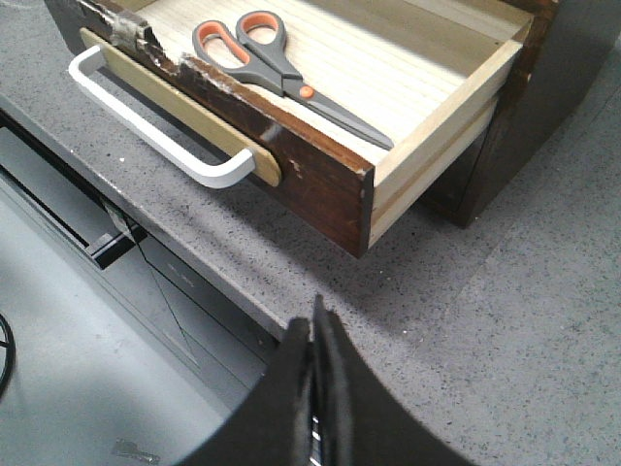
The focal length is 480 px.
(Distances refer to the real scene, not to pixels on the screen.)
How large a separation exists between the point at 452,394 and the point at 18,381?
1.261 meters

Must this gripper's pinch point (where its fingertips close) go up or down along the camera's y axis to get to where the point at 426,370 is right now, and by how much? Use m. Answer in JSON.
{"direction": "down", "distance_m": 0.076}

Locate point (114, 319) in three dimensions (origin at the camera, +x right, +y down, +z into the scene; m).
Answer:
(-0.530, 0.270, 1.324)

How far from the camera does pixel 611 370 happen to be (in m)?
0.348

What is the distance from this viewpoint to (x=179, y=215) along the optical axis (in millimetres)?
438

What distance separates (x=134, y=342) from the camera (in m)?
1.284

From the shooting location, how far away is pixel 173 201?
1.470 ft

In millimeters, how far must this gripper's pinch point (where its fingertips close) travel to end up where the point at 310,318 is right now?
262

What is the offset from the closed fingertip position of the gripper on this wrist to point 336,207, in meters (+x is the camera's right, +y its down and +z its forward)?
(0.012, -0.040, 0.140)

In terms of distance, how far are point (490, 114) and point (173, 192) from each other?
0.286 metres

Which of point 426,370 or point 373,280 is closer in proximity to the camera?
point 426,370

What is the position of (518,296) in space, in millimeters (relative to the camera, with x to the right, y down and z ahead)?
(169, 60, 385)

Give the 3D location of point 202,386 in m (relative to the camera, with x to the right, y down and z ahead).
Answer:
(-0.266, 0.417, 1.214)

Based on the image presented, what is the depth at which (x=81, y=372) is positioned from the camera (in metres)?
1.242

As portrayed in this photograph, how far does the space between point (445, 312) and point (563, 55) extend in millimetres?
202

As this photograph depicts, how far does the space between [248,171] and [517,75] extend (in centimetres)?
17.9

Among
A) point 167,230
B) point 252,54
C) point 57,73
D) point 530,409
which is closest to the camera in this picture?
point 530,409

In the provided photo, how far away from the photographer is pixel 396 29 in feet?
1.322

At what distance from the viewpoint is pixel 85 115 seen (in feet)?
1.709

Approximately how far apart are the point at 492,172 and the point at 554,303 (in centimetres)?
11.5

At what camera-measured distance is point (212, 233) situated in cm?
42.5

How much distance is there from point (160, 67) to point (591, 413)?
367 millimetres

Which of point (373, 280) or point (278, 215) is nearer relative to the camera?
point (373, 280)

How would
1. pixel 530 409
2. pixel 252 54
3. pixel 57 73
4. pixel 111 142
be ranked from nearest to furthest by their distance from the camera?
pixel 530 409 → pixel 252 54 → pixel 111 142 → pixel 57 73

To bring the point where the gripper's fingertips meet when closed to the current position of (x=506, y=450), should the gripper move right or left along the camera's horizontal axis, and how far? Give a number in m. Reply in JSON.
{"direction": "right", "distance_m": 0.127}

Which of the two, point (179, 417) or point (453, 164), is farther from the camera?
point (179, 417)

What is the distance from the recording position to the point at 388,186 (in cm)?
25.2
